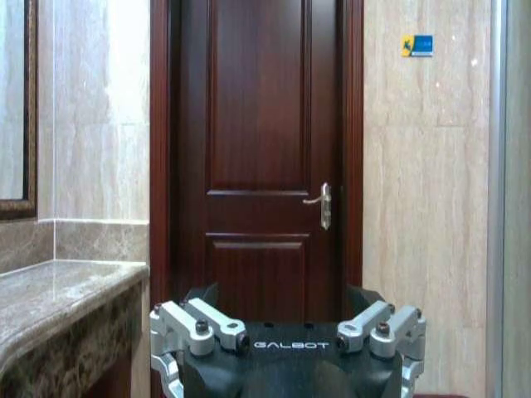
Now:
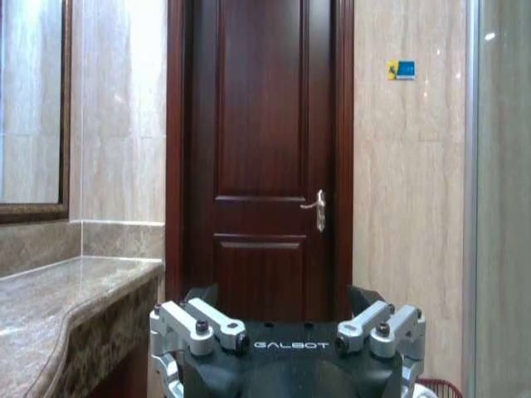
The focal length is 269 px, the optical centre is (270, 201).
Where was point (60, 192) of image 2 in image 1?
[25, 187]
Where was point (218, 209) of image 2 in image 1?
[210, 205]
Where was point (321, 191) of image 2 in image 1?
[326, 184]
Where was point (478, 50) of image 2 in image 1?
[506, 20]
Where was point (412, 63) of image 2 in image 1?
[430, 37]
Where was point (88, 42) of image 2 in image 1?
[60, 15]
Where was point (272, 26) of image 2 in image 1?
out of view
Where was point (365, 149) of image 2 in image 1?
[376, 136]
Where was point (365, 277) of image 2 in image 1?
[376, 279]
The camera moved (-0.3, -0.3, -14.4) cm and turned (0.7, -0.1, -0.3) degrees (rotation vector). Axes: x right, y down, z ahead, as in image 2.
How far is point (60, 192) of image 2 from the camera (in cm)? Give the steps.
Same point in image 1: (25, 187)
Lens distortion: small
Corrected for the turn = (25, 187) rotated by (-0.7, 0.1, 0.3) degrees = (26, 189)
Disparity in x = 26 − 60 = -34 px
Pixels from centre = 26 − 270 = -244 px
Depth = (focal length × move right − pixels from centre × move ahead) ÷ disparity = (269 × (-0.3) − (-244) × (-14.4)) ÷ (-34) = (-80.7 − 3513.6) ÷ (-34) = -3594.3 ÷ (-34) = 105.7 cm
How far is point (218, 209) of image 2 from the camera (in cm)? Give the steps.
Same point in image 1: (210, 205)
Lens distortion: small
Corrected for the turn = (210, 205) rotated by (-0.7, 0.1, 0.3) degrees = (210, 208)
Disparity in x = 210 − 218 = -8 px, too small to triangulate
Depth by eye ≈ 130.2 cm
